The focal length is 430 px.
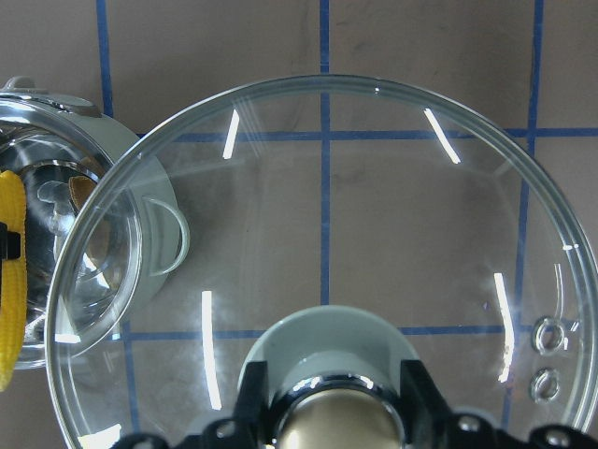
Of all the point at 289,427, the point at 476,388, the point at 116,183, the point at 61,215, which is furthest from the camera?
the point at 476,388

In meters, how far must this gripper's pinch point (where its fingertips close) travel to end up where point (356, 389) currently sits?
0.027

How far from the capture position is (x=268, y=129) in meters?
0.471

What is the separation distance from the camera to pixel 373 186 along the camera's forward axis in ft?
1.633

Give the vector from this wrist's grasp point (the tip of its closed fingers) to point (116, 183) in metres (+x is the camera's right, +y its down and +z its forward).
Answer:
(-0.093, -0.076, 0.028)

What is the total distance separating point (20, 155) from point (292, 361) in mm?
407

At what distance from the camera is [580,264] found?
0.200 meters

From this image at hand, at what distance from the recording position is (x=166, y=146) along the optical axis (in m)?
0.196

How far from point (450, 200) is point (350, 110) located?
0.514 feet

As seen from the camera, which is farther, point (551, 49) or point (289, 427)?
point (551, 49)

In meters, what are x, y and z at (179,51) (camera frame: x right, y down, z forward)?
(-0.137, -0.186, 0.474)

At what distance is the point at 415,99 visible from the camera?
7.82 inches

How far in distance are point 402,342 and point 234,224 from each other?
358mm

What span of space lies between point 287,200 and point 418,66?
20.9cm

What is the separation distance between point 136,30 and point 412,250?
396 mm

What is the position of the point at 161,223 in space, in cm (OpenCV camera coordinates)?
(-12.9, 0.1, 38.7)

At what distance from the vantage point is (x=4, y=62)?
18.57 inches

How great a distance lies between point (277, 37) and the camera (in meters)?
0.474

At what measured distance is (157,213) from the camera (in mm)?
379

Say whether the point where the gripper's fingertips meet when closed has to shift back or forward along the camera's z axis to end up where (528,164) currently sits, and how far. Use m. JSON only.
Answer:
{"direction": "forward", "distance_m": 0.041}

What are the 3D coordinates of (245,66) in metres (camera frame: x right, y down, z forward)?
(-0.066, -0.171, 0.479)

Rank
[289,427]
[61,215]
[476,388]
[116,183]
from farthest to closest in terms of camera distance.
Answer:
[476,388] > [61,215] > [116,183] > [289,427]

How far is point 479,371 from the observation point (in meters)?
0.524

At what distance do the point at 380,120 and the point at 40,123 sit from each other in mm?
329

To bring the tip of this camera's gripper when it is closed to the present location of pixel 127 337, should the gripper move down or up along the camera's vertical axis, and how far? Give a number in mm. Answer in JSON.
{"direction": "down", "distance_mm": 73}

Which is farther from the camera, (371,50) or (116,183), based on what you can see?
(371,50)
